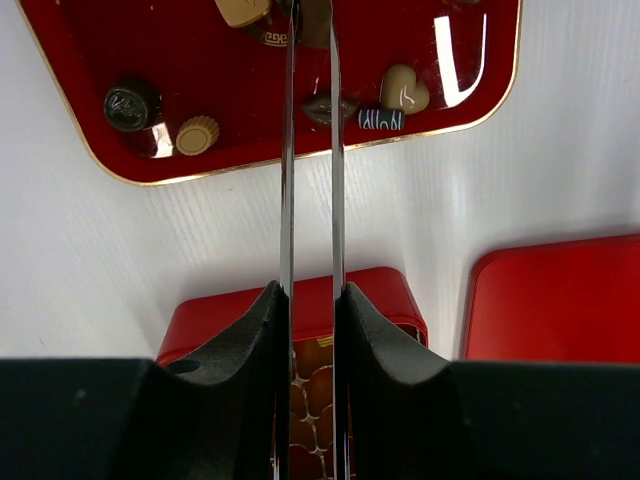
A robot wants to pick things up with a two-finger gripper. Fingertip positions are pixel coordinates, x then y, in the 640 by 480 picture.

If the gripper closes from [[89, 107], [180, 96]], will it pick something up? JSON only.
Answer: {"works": false, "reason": "blocked"}

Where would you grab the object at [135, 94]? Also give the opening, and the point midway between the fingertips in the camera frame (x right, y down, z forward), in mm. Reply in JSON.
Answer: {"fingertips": [[105, 59], [163, 142]], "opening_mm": 50, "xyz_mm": [-104, -78, 219]}

